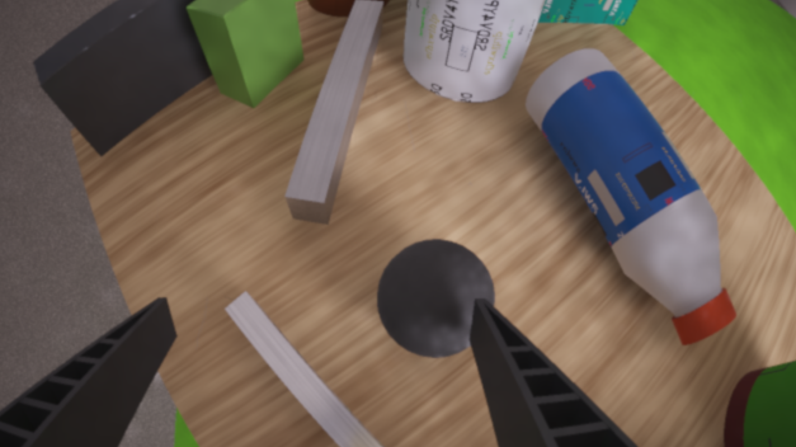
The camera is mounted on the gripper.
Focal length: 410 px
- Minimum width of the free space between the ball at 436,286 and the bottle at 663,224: 64 mm
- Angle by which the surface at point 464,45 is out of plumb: 0 deg
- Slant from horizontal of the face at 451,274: 8 deg
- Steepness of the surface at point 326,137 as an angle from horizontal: 0 deg
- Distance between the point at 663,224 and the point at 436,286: 98 mm
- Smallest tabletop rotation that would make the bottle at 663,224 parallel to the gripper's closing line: 69 deg
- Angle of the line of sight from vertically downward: 26 deg
